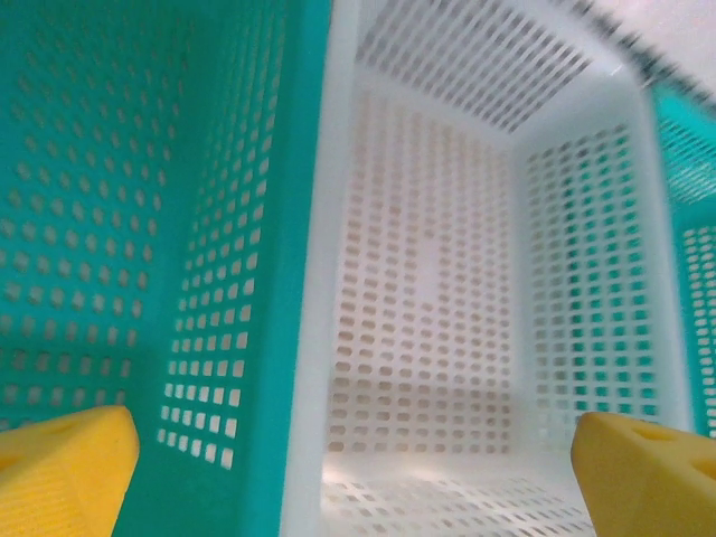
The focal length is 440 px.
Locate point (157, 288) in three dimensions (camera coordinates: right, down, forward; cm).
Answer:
(-10.3, 0.8, 23.4)

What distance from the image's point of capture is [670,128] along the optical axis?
1.278 ft

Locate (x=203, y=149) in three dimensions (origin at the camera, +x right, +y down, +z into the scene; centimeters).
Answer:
(-8.6, -7.1, 25.5)

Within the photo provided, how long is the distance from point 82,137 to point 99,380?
0.419ft

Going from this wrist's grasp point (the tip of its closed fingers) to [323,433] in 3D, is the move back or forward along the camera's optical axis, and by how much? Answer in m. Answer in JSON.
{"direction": "forward", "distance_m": 0.065}

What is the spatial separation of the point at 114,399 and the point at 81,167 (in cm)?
12.1

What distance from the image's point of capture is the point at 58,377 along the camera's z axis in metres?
0.206

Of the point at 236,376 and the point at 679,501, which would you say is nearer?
the point at 679,501

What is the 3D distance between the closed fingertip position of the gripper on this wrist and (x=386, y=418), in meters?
0.200

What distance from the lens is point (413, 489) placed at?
0.842ft

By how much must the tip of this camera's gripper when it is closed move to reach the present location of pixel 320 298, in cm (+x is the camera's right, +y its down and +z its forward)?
(-1.2, -2.4, 7.4)

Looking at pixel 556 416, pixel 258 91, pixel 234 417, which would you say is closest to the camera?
pixel 234 417

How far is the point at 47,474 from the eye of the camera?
0.227ft

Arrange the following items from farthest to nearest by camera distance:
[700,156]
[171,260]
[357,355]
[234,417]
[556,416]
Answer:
[700,156] → [556,416] → [357,355] → [171,260] → [234,417]

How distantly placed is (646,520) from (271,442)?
4.26 inches

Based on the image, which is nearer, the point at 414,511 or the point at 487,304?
the point at 414,511

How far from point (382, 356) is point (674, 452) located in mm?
224

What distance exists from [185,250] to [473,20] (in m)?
0.243

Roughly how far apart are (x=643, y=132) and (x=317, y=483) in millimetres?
339

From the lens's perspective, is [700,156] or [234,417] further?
[700,156]

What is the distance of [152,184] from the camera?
244 mm

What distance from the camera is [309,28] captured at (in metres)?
0.193

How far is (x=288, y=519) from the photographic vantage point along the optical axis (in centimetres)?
14.5

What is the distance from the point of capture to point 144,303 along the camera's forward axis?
0.230 m

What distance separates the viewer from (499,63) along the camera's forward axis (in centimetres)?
32.8

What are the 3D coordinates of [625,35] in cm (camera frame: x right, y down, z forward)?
(22.5, -19.3, 35.5)

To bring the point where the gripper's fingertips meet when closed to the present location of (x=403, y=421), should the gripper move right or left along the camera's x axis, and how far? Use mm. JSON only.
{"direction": "right", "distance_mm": 34}
